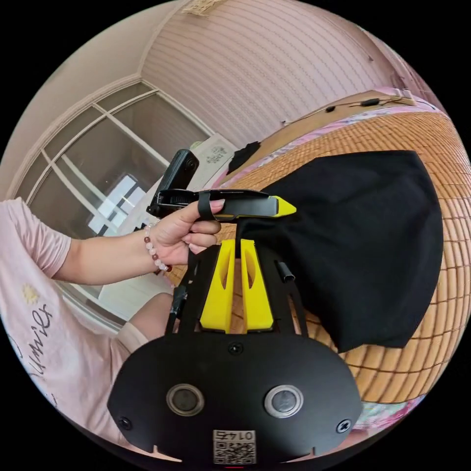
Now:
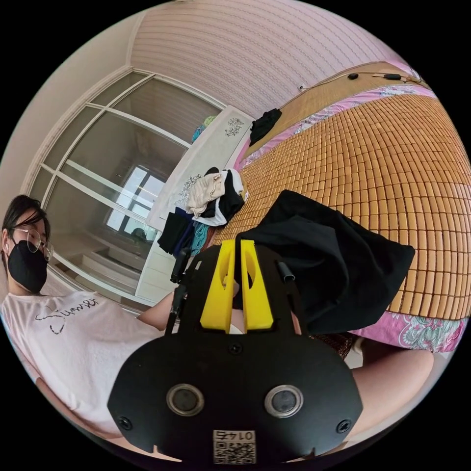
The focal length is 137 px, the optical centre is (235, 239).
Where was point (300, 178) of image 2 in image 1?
hidden
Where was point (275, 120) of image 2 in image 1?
[253, 152]
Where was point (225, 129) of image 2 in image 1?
[207, 156]
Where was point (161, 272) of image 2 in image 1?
[127, 283]
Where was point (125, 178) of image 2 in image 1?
[113, 186]
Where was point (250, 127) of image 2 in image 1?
[231, 156]
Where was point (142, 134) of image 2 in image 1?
[133, 148]
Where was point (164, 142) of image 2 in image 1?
[151, 160]
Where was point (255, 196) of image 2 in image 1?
hidden
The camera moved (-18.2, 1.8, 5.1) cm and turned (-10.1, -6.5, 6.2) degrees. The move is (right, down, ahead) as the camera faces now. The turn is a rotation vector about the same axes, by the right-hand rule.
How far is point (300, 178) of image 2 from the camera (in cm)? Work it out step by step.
In image 1: hidden, so can't triangulate
Depth by eye ≈ 47.2 cm
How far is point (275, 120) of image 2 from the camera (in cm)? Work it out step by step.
In image 1: (253, 152)
Lens distortion: too large to triangulate
Depth by eye ≈ 102.4 cm
